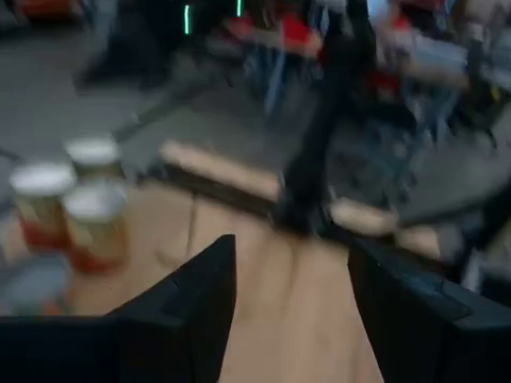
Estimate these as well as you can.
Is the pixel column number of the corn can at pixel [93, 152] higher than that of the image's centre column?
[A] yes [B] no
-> B
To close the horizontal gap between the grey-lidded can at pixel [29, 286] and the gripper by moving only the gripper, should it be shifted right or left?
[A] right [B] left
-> B
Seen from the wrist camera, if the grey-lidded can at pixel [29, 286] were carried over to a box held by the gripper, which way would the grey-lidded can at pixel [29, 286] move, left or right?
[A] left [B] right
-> B
